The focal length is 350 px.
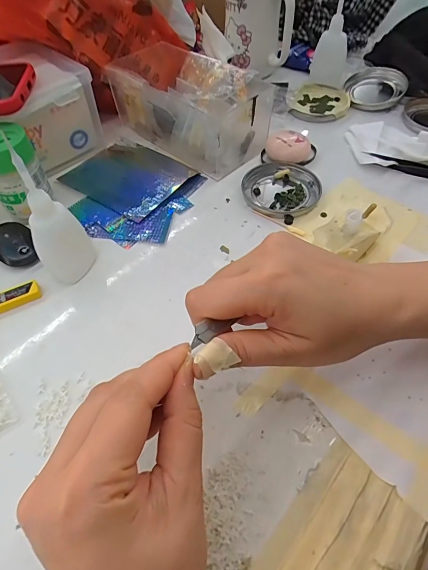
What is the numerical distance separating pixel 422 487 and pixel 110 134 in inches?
18.08

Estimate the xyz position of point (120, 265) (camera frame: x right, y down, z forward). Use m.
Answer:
(-0.084, -0.018, 0.317)

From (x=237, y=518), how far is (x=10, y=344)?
201 mm

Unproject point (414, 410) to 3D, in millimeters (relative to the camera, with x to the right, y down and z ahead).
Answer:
(134, 84, 235)

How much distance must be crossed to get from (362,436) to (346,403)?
2.2 cm

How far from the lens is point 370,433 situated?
224mm

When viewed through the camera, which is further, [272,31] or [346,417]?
[272,31]

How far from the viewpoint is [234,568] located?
0.188 meters

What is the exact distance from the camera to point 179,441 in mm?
155

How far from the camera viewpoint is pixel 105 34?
376mm

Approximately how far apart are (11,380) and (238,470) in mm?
170

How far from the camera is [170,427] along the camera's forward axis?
0.157 metres

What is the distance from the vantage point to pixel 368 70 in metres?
0.482

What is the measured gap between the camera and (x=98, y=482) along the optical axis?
12.2cm

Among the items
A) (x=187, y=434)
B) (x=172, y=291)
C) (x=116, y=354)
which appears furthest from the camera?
(x=172, y=291)

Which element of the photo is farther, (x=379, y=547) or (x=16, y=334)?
(x=16, y=334)

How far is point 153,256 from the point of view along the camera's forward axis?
1.052ft

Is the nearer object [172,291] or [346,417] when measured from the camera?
[346,417]

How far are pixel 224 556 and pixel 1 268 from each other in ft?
0.921

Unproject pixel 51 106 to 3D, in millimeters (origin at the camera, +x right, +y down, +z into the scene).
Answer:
(-161, -177, 349)

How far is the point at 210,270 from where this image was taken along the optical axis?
309 mm

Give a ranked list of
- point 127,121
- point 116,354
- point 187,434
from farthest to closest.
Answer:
point 127,121
point 116,354
point 187,434

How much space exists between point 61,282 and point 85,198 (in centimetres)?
10.4
